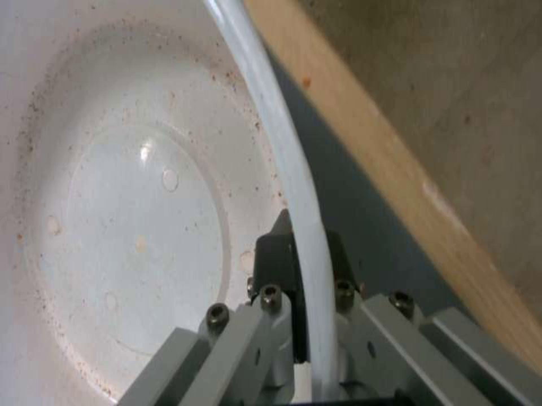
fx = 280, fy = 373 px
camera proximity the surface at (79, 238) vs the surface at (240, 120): The surface at (240, 120)
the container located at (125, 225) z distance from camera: 18.8 cm
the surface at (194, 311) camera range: 18.6 cm
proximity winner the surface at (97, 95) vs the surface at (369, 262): The surface at (97, 95)
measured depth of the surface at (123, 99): 18.0 cm
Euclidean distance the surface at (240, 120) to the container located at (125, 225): 9.7 cm
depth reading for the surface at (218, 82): 16.4 cm
